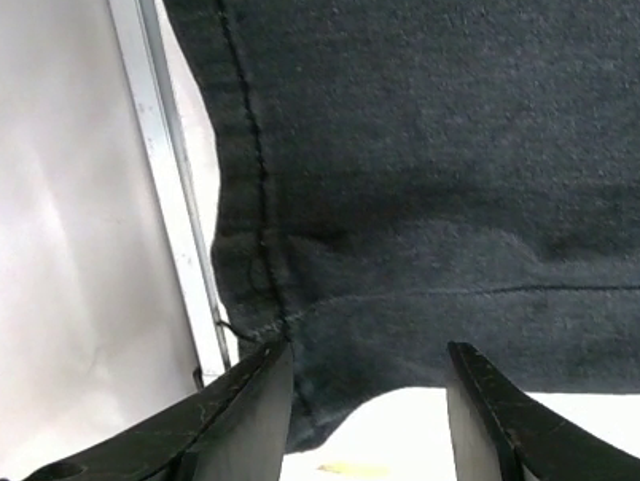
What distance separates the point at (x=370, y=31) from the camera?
Approximately 16.7 centimeters
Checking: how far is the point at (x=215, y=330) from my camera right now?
Approximately 24.0 centimeters
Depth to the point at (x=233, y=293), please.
Approximately 20.3 centimeters
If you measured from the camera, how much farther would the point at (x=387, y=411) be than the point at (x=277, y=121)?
Approximately 3.9 centimeters
